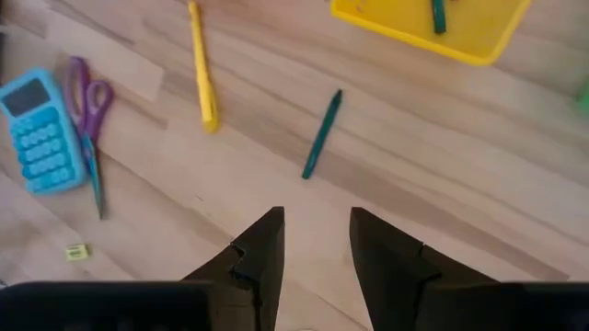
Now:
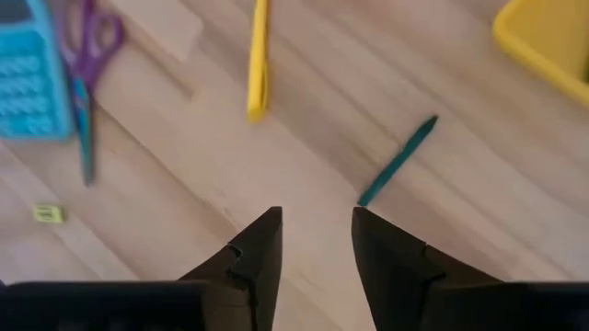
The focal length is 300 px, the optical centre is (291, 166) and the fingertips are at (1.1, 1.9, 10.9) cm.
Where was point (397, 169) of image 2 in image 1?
[325, 140]
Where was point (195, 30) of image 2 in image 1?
[159, 77]
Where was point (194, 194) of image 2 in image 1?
[182, 205]
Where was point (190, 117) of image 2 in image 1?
[166, 142]
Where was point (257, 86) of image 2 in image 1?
[206, 103]
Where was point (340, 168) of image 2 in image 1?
[282, 151]
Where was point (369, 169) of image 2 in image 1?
[303, 146]
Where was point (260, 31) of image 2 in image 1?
[202, 63]
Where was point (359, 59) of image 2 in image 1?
[273, 62]
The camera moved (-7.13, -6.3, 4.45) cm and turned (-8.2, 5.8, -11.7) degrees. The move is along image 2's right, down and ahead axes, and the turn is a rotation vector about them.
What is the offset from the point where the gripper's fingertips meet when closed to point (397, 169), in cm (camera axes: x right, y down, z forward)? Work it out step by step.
In image 1: (325, 140)
Lens distortion: small
With the camera's turn undone = (325, 140) rotated by (8.2, -5.8, 11.7) degrees = (304, 101)
Shift in x = 304 - 397 = -93 px
Pixels from centre = 304 - 291 = 13 px
Depth = (focal length * move right - pixels from centre * move ahead) / shift = (300 * (-7.13) - 13 * 4.45) / (-93) = (-2139 - 57.85) / (-93) = -2196.85 / (-93) = 23.6 cm
Right of the camera = (x - centre x) * depth / focal length = (397 - 291) * 23.6 / 300 = 8.3 cm
Down from the camera = (y - centre y) * depth / focal length = (169 - 166) * 23.6 / 300 = 0.2 cm
From the fingertips = (right, down, depth) - fingertips = (8.3, 0.2, 23.6) - (1.1, 1.9, 10.9) = (7.2, -1.7, 12.7) cm
Between the fingers? no
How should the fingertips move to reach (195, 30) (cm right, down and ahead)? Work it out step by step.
In image 1: (159, 77)
Lens distortion: small
With the camera's turn undone = (159, 77) rotated by (8.2, -5.8, 11.7) degrees = (140, -10)
Shift in x = 140 - 195 = -55 px
Pixels from centre = 140 - 291 = -151 px
Depth = (focal length * move right - pixels from centre * move ahead) / shift = (300 * (-7.13) - (-151) * 4.45) / (-55) = (-2139 - (-671.95)) / (-55) = -1467.05 / (-55) = 26.7 cm
Right of the camera = (x - centre x) * depth / focal length = (195 - 291) * 26.7 / 300 = -8.5 cm
Down from the camera = (y - centre y) * depth / focal length = (30 - 166) * 26.7 / 300 = -12.1 cm
From the fingertips = (right, down, depth) - fingertips = (-8.5, -12.1, 26.7) - (1.1, 1.9, 10.9) = (-9.6, -14.0, 15.8) cm
Between the fingers? no
